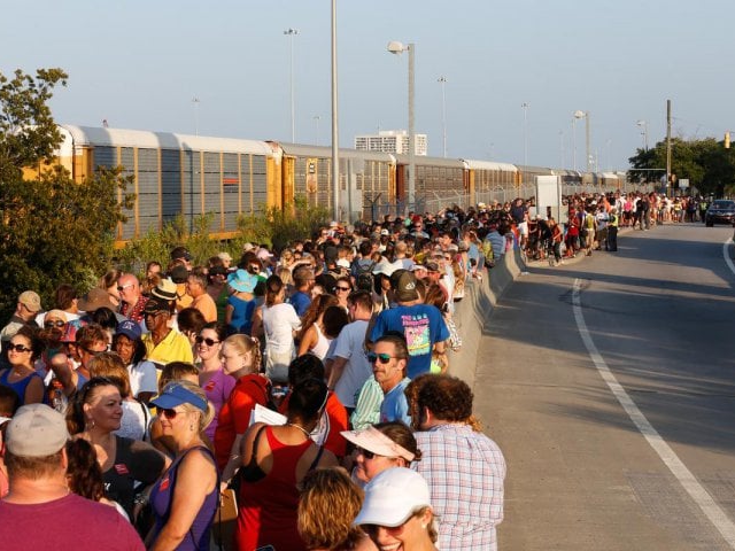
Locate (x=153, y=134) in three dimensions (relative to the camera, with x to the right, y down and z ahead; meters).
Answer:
(-4.74, -3.11, 30.45)

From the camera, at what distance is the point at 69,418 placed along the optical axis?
23.0ft

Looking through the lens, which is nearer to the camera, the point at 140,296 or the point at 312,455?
the point at 312,455

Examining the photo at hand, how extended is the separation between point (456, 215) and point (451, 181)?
75.4 ft

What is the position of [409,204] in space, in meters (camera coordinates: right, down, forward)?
(1.27, -2.14, 41.65)

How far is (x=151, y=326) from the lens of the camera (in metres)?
10.0

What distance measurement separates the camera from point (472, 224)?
28.8 metres

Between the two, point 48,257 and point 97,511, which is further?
point 48,257

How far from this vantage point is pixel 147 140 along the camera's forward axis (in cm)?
2979

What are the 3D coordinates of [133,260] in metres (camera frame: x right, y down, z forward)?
(-4.35, -0.29, 25.60)

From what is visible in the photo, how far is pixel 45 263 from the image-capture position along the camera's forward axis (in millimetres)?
21686

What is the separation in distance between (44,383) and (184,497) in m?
3.43

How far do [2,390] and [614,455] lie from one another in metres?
7.03

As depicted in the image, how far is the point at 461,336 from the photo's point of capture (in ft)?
60.4

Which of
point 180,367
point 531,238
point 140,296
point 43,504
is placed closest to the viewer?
point 43,504

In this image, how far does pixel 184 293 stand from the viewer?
1323 centimetres

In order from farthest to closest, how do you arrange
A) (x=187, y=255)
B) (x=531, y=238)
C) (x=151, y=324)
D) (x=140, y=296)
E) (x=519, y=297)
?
(x=531, y=238), (x=519, y=297), (x=187, y=255), (x=140, y=296), (x=151, y=324)

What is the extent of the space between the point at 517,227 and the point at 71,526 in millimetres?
32818

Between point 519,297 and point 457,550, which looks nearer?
point 457,550

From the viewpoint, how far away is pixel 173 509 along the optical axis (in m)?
5.90

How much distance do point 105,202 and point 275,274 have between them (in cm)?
1116

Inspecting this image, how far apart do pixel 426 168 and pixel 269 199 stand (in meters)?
17.7

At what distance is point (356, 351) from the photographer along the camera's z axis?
1013 cm
